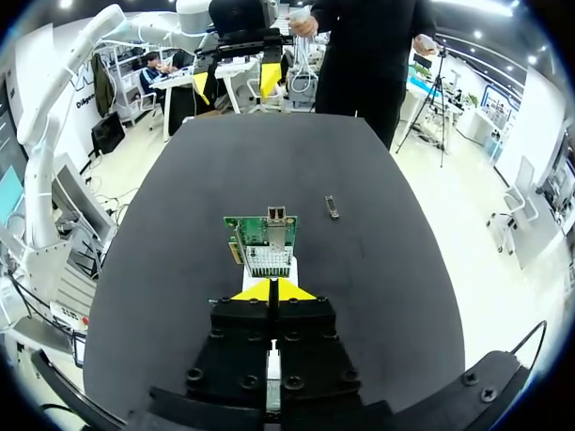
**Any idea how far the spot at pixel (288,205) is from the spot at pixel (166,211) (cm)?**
about 25.1 centimetres

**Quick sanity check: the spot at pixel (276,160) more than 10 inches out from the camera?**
yes

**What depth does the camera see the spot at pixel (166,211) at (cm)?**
about 35.5 centimetres

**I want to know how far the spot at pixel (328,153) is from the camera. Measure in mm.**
about 476 millimetres

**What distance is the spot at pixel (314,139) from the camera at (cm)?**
about 51.7 centimetres

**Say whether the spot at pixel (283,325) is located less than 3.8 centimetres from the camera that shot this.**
no

